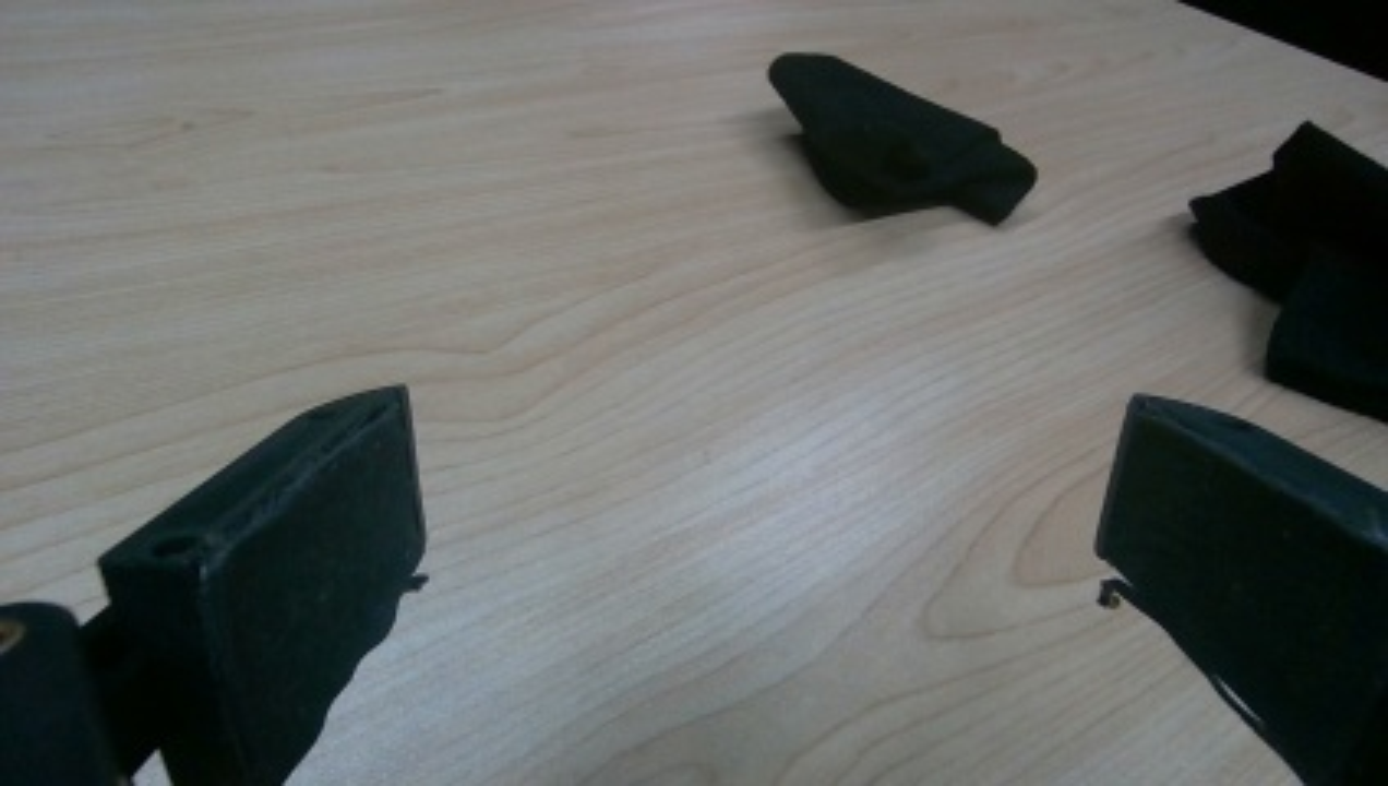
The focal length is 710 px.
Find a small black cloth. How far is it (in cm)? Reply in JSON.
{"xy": [905, 155], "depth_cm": 23.8}
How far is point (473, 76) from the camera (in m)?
0.31
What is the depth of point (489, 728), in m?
0.12
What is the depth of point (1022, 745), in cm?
13.2
